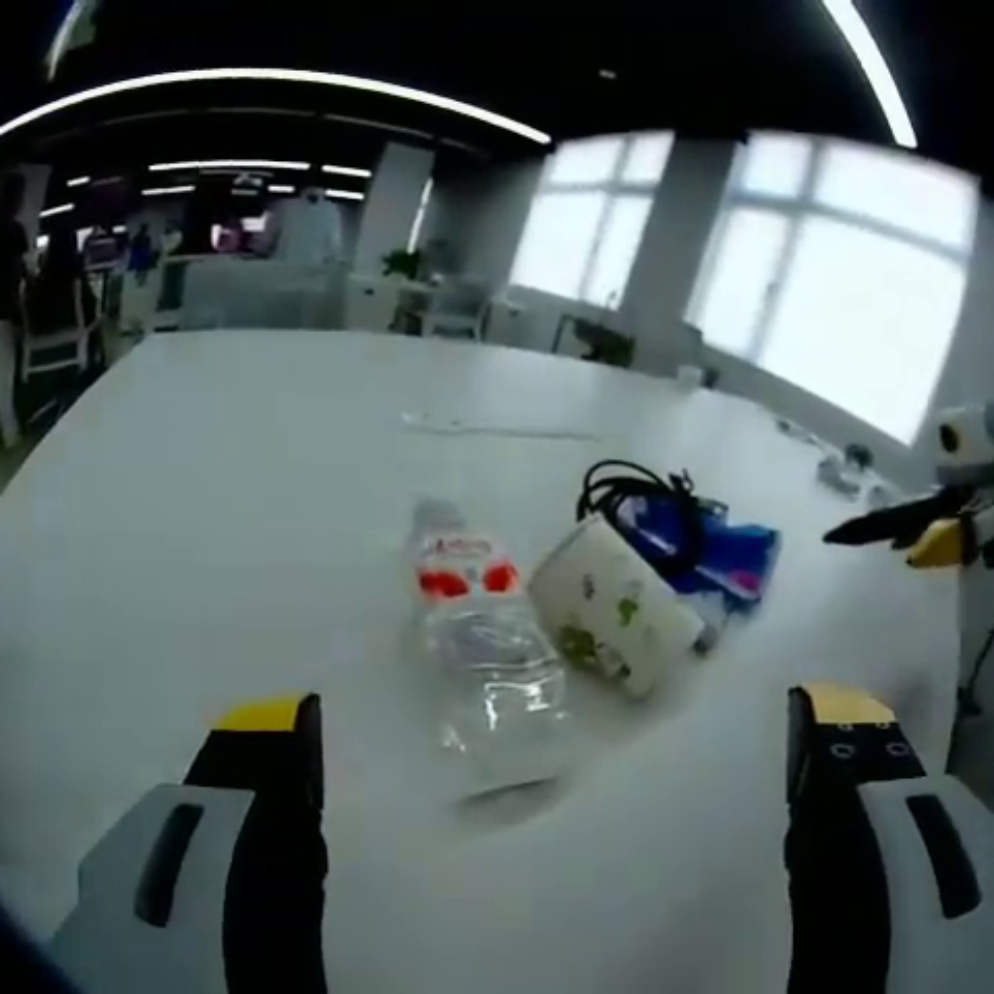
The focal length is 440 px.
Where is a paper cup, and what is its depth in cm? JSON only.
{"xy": [609, 611], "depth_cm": 20.4}
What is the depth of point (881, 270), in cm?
158.9
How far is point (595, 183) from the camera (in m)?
3.095
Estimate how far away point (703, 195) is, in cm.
236.6
